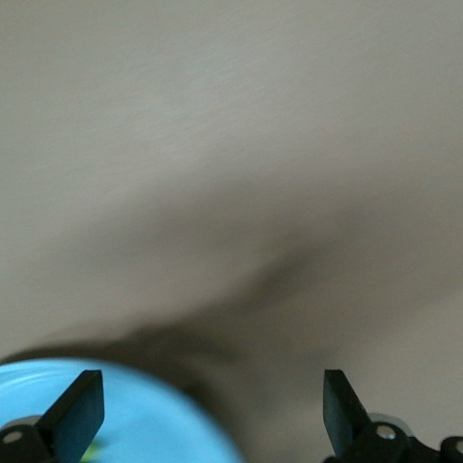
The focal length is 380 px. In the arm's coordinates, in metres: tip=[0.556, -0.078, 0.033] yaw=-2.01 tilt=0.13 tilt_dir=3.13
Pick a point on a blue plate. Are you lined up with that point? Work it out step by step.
Blue plate: at (154, 424)
Where the gripper would land: (215, 332)
Gap right in the image ~ -0.035 m
Gap up in the image ~ -0.047 m
Image right, in the arm's axes = (cos(yaw), sin(yaw)) = (cos(-2.01), sin(-2.01)) = (-0.425, -0.905)
Image up, in the arm's axes = (-sin(yaw), cos(yaw)) = (0.905, -0.425)
Move = gap right * image right + gap up * image up = -0.035 * (-0.425, -0.905) + (-0.047) * (0.905, -0.425) = (-0.028, 0.052) m
Goal = tip + move = (0.556, -0.078) + (-0.028, 0.052) = (0.528, -0.026) m
Length of the move = sqrt((-0.028)**2 + 0.052**2) = 0.059 m
Lined up (within 0.02 m)? 0.059 >= 0.02, so no
